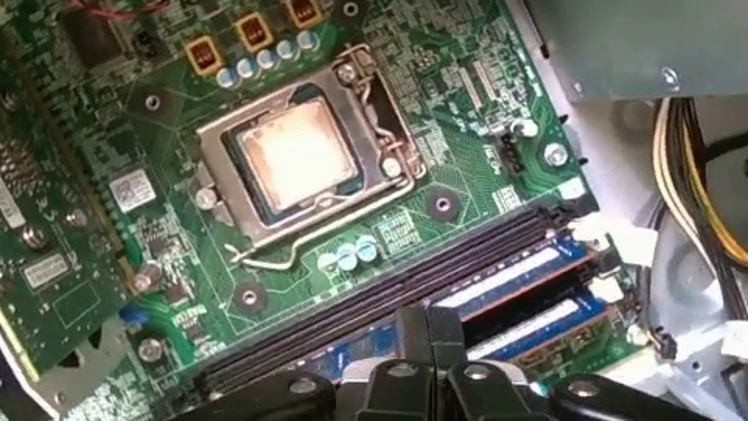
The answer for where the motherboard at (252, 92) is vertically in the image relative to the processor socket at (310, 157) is up.
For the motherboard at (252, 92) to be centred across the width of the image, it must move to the right.
